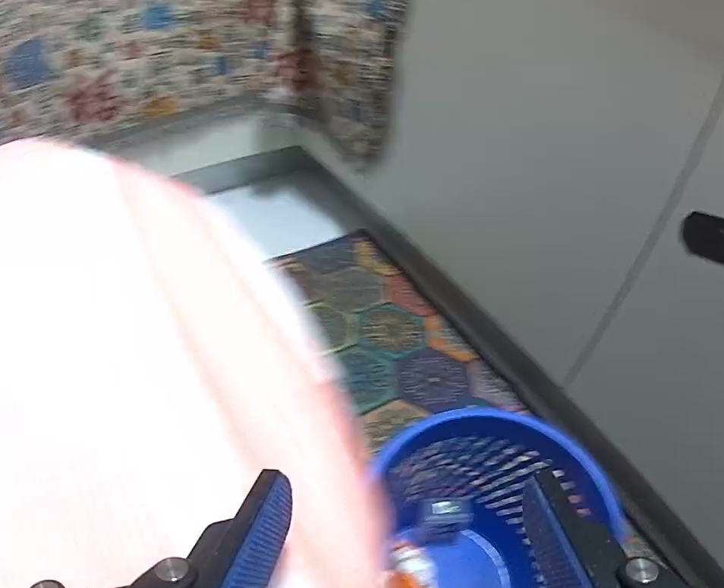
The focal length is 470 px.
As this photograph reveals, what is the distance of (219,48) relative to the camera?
0.863 m

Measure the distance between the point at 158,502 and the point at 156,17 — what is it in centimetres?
93.0

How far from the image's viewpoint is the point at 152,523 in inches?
5.19

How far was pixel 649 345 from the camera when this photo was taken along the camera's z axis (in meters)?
0.501

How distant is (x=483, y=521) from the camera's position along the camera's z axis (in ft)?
1.727

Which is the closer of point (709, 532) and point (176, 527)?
point (176, 527)

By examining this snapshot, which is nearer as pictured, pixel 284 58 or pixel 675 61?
pixel 675 61

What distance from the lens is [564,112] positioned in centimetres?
51.5

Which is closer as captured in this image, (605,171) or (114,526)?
(114,526)

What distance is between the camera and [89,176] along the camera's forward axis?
296 millimetres

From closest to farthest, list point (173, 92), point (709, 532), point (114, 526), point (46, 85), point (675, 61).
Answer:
1. point (114, 526)
2. point (675, 61)
3. point (709, 532)
4. point (46, 85)
5. point (173, 92)

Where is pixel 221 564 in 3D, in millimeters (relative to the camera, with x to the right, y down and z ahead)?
(-28, 51, 76)

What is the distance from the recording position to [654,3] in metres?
0.352

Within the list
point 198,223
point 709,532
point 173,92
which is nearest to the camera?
point 198,223

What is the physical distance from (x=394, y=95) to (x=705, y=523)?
33.88 inches

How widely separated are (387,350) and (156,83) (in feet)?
2.382

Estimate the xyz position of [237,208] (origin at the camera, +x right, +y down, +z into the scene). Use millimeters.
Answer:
(-311, -218, 1126)

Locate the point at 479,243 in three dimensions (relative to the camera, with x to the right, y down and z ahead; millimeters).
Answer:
(188, -85, 735)

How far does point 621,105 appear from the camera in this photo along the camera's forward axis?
0.442m

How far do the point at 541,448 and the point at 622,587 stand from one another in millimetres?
412

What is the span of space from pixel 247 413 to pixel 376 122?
765mm

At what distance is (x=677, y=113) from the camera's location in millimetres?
384

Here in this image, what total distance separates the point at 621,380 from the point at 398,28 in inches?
26.38
